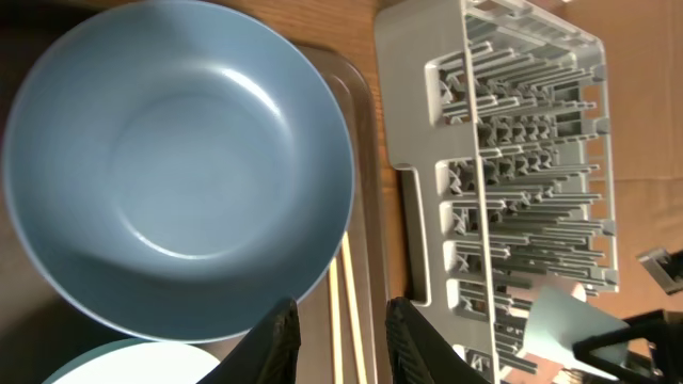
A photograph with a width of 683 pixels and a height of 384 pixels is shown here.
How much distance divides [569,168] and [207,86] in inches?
25.55

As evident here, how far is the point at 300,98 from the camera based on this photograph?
0.866 ft

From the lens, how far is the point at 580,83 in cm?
63.3

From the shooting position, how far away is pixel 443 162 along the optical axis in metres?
0.335

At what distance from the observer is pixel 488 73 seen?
45.3 centimetres

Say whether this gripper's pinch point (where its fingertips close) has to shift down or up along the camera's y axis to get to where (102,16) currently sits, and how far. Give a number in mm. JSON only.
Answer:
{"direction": "up", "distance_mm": 120}

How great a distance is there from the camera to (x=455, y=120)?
1.073 ft

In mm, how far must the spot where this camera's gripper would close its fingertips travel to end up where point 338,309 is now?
237

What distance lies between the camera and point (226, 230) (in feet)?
0.843

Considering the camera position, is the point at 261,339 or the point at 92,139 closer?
the point at 261,339

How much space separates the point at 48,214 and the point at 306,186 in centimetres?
16.4

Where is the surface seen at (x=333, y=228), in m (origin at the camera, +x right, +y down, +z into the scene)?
(-0.008, 0.028, 0.269)

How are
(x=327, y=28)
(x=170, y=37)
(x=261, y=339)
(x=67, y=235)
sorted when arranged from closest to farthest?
(x=261, y=339) < (x=67, y=235) < (x=170, y=37) < (x=327, y=28)

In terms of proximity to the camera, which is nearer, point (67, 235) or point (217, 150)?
point (67, 235)

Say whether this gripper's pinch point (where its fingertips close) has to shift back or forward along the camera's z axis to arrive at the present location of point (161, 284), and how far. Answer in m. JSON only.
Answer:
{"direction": "forward", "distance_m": 0.122}

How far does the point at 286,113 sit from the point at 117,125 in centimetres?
11.4

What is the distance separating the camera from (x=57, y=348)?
0.633 feet

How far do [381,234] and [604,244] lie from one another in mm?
555

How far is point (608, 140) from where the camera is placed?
618 millimetres

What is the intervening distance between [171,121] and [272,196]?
9.2 cm

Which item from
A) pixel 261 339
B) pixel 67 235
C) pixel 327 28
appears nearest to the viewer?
pixel 261 339

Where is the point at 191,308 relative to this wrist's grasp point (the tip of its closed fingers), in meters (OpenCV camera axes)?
(-0.093, 0.038, 0.117)

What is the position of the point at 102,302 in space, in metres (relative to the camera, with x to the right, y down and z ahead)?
(-0.122, 0.056, 0.174)

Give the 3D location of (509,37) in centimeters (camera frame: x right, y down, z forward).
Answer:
(22.4, -21.0, 46.5)

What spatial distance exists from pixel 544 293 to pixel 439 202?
0.173 meters

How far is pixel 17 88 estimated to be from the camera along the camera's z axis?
0.185 metres
